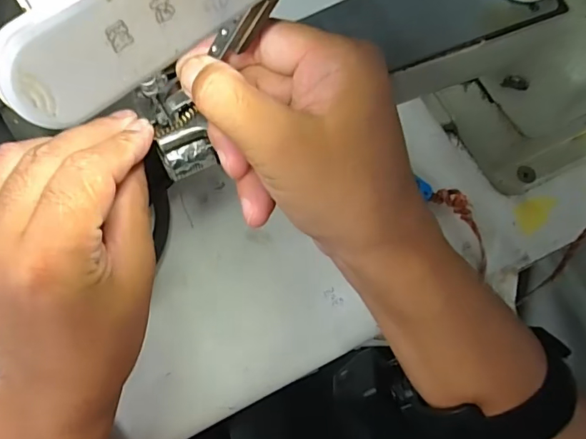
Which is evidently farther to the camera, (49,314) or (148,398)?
(148,398)

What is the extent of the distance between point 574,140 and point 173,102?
1.129 ft

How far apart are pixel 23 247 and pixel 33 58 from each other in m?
0.09

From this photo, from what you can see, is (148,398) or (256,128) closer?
(256,128)

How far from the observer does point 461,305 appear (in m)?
0.21

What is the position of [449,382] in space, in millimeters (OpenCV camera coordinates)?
(71, 75, 224)

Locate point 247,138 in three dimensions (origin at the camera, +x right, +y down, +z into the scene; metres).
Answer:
(-0.018, -0.032, 0.192)

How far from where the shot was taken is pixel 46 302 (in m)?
0.17

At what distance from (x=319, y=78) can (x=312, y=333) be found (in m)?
0.20

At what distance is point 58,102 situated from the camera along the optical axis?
11.1 centimetres

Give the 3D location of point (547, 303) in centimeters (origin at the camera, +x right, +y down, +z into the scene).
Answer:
(32.2, 10.7, 63.0)

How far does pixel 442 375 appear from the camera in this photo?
225 mm

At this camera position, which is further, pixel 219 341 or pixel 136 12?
pixel 219 341

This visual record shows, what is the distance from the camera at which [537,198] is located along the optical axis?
0.41 m

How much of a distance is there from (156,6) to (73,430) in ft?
0.59

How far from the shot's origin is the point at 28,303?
0.17m

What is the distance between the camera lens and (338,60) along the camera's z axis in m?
0.20

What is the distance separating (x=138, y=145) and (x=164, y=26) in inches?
4.04

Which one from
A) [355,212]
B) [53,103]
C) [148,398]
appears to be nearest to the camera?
[53,103]

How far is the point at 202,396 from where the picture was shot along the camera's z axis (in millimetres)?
323

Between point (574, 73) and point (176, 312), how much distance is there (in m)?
0.30

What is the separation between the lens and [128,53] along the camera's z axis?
0.12 metres

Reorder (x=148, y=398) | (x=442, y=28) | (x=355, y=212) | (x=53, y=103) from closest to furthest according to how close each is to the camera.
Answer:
(x=53, y=103) → (x=355, y=212) → (x=442, y=28) → (x=148, y=398)
